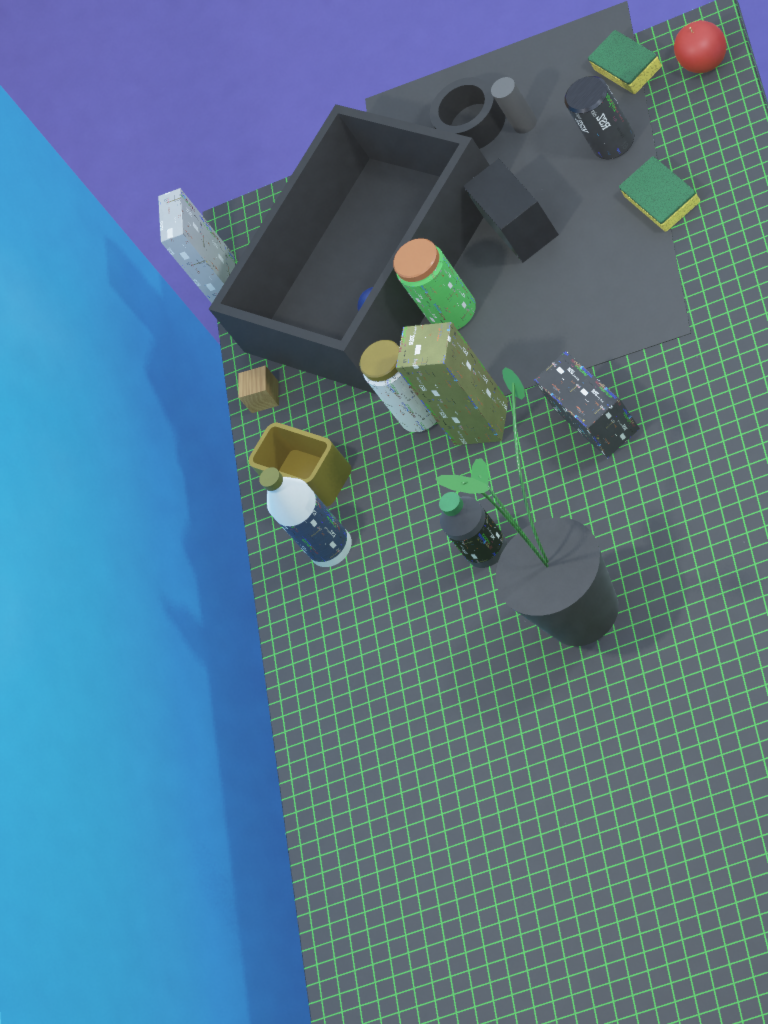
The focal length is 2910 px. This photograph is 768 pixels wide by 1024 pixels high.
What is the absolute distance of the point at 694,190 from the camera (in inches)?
162.63

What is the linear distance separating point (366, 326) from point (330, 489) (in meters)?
0.24

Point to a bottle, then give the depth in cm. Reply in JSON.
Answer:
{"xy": [305, 518], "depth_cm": 400.3}

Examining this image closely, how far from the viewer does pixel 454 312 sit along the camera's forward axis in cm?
418.0

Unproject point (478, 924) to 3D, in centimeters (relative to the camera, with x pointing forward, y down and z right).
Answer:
(371.4, 52.7, 12.1)

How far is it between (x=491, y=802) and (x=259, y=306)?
0.94 metres

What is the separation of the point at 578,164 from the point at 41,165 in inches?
31.44

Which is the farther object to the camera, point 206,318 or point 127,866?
point 206,318

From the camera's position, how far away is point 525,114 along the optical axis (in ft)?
14.19

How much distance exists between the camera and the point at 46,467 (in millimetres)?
3925

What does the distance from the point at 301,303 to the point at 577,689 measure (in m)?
0.85

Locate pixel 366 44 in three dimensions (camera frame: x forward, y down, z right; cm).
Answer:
(591.9, -95.2, -3.6)

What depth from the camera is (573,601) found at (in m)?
3.74

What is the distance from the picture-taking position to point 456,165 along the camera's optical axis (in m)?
4.22

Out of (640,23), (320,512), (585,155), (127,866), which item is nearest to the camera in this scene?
(127,866)

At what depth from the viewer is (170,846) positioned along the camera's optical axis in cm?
386.4

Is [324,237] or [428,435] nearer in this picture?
[428,435]

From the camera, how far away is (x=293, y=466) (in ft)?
13.83
